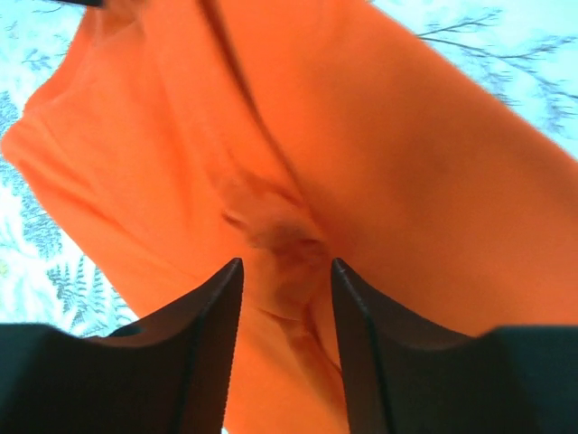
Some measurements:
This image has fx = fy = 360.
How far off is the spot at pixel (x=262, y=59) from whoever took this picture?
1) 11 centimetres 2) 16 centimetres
2
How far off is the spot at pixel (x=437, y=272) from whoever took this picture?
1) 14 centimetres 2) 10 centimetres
1
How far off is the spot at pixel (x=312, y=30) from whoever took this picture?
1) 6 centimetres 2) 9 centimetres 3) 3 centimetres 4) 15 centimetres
4
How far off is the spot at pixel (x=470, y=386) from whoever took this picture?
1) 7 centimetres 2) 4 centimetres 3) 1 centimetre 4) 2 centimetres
2
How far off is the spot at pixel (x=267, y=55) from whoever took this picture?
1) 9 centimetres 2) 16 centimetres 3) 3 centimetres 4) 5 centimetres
2
